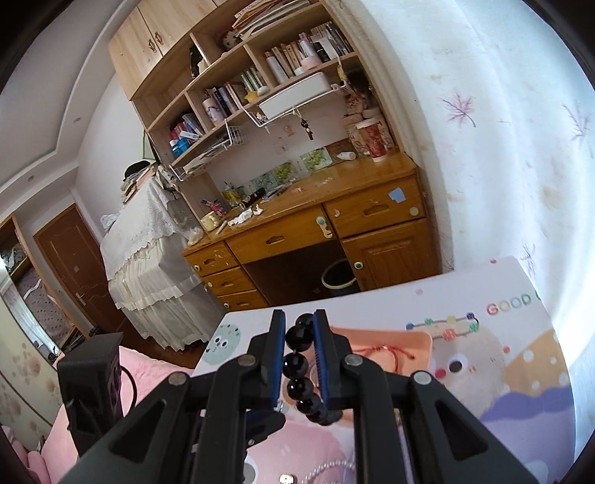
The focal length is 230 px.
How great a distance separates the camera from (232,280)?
1.145 metres

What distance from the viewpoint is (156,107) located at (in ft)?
3.306

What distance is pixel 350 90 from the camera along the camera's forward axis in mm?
836

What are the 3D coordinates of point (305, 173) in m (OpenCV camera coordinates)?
(0.039, -0.482, 1.258)

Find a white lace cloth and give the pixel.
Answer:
(145,238)

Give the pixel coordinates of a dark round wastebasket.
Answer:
(340, 279)

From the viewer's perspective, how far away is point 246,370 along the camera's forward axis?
7.0 cm

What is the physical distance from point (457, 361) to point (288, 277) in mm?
1162

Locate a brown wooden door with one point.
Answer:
(71, 264)

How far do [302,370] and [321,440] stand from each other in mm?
198

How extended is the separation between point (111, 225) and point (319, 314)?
2249 millimetres

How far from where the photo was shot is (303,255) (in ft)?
4.611

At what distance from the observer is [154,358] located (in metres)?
1.705

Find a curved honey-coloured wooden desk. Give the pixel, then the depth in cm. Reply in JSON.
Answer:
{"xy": [327, 223], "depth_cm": 81.0}

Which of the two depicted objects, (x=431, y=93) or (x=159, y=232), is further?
(x=159, y=232)

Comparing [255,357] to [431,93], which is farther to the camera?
[431,93]

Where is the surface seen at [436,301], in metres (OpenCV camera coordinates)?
(0.216, 0.071, 0.305)

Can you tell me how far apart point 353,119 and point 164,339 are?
2.106m

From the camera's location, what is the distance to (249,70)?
82.0 centimetres

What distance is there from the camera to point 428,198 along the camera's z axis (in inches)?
25.96

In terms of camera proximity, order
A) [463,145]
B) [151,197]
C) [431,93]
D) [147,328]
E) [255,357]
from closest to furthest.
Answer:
[255,357]
[431,93]
[463,145]
[151,197]
[147,328]
